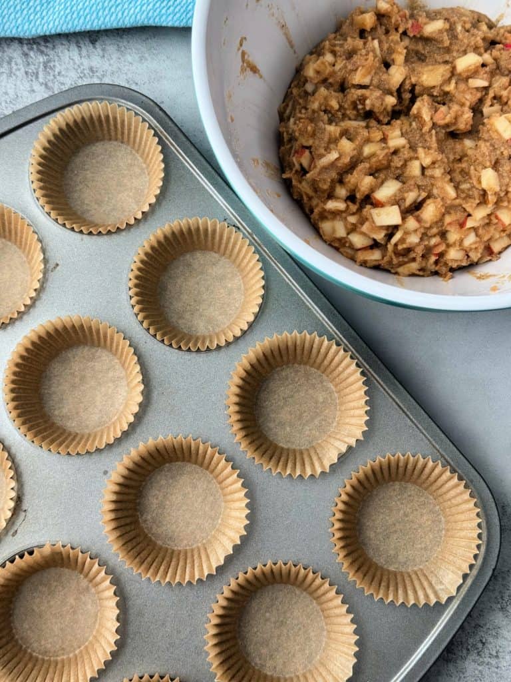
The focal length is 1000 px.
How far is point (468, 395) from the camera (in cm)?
47.1
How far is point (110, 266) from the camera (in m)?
0.46
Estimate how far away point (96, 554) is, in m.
0.44
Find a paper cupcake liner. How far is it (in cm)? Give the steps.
Pixel: (449, 545)
Edges: (378, 458), (442, 603)
Size in pixels = √((442 − 378)² + (603 − 458)²) = 158 px
True size ≈ 7.0 cm
Depth = focal length × true size / size in pixels = 1000 × 7.0 / 158 = 44.3 cm
